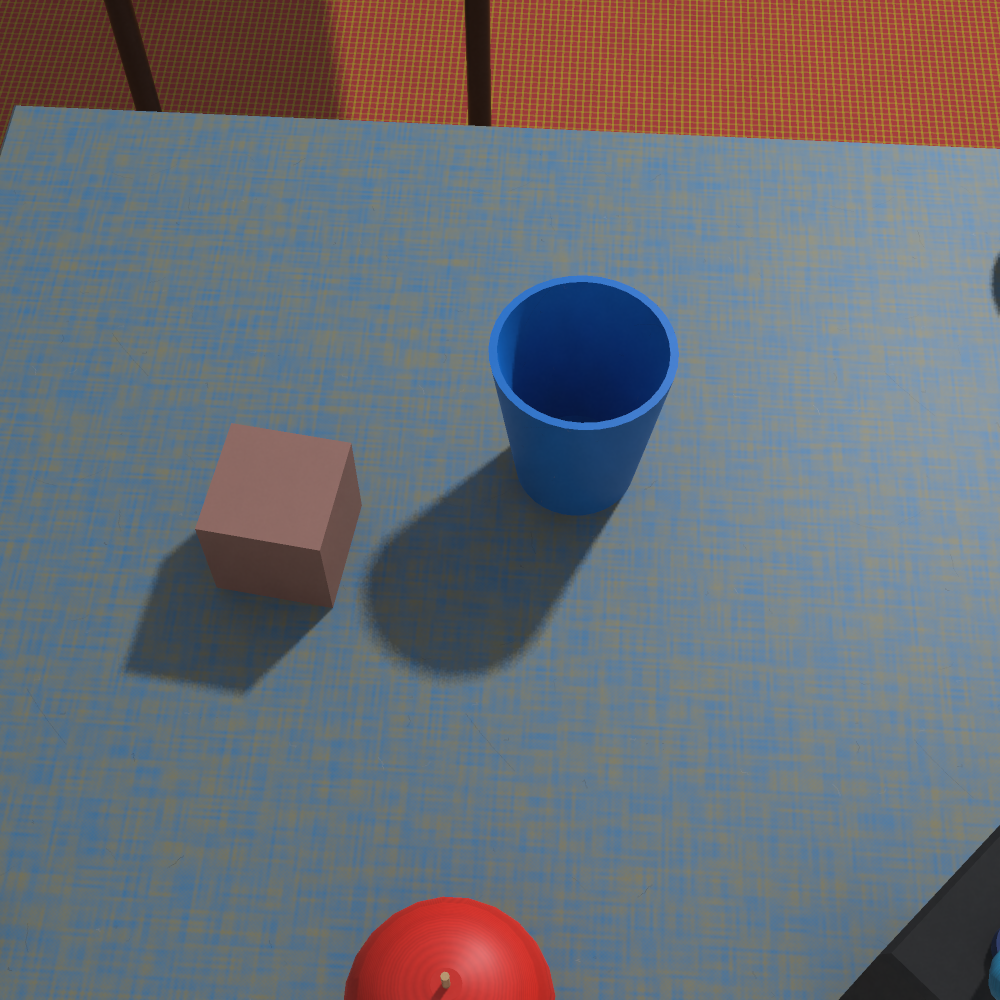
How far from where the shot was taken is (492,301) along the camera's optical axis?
24.89 inches

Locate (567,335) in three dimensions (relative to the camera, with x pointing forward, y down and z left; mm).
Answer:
(561, -62, -26)

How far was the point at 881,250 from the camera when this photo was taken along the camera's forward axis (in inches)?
25.41

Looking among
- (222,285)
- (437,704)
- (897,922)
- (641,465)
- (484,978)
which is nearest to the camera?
(484,978)

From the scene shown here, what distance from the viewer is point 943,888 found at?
1.330 ft

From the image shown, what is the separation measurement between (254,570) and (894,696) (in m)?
0.238

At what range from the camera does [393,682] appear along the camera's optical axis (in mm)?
544

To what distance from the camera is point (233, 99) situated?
1915mm

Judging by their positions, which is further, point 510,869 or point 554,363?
point 554,363

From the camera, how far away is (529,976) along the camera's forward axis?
1.448 ft

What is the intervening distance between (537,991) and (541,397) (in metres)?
0.234

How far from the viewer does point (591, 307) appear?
1.804 feet

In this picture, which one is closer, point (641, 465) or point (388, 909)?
point (388, 909)

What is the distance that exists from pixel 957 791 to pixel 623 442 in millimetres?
170

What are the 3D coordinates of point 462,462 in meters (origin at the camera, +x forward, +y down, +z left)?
(0.592, -0.015, 0.015)

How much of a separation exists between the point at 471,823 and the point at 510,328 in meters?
0.176

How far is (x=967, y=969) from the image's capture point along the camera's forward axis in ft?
1.289
